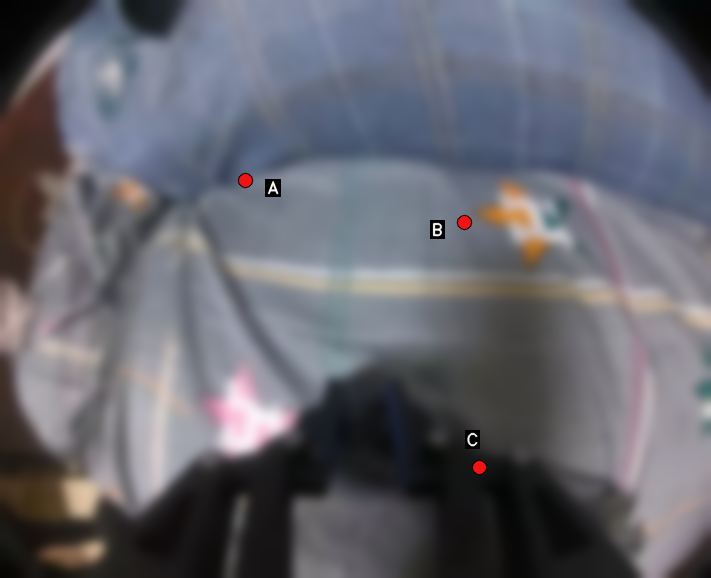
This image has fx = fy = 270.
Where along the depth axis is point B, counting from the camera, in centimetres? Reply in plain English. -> The estimated depth of point B from the camera is 20.4 centimetres.
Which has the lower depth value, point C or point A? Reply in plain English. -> In the comparison between point C and point A, the closer to the camera is point C.
